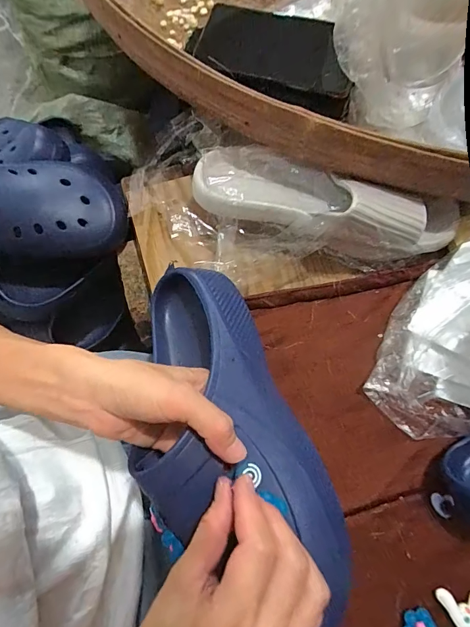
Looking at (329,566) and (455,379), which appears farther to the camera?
(455,379)

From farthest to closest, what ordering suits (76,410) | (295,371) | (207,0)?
(207,0)
(295,371)
(76,410)

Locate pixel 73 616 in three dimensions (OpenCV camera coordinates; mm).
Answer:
(-140, 262, 326)

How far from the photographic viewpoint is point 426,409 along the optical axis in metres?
0.360

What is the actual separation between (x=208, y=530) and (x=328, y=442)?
170 millimetres

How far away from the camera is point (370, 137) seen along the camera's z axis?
1.002 feet

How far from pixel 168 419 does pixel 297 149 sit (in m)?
0.262

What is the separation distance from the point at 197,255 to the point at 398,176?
0.667 feet

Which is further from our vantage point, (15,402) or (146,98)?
(146,98)

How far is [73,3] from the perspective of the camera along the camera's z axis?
92.7 cm

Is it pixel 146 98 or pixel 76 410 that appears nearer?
pixel 76 410

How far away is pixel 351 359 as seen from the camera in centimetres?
37.8

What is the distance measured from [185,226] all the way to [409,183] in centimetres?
21.5

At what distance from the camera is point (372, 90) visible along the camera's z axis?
0.365 metres

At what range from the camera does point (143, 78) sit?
3.554 ft

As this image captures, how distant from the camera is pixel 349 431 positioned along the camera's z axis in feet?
1.175

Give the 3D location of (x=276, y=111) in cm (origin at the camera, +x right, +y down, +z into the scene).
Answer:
(3.6, -17.5, 32.2)

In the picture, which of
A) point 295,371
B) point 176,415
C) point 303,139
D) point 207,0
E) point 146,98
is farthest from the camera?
point 146,98

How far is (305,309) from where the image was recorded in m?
0.391

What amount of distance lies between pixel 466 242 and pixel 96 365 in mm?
355

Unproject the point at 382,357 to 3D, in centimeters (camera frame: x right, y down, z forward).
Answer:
(14.1, 4.2, 36.3)

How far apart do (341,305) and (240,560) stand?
0.268m

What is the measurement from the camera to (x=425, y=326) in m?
0.360
